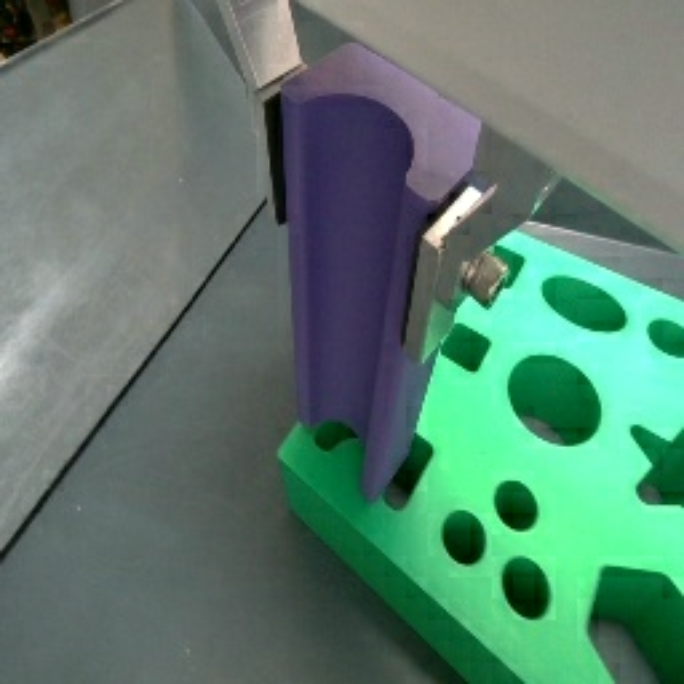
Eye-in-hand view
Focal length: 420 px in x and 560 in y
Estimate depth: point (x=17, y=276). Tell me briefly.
Estimated at 31.2 cm.
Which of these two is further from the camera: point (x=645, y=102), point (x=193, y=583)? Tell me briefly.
That's point (x=193, y=583).
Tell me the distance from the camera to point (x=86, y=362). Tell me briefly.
Estimated at 32.4 cm.
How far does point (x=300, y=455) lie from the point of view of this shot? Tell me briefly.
Looks like 24.1 cm.
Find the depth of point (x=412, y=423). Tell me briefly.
The depth is 20.9 cm.
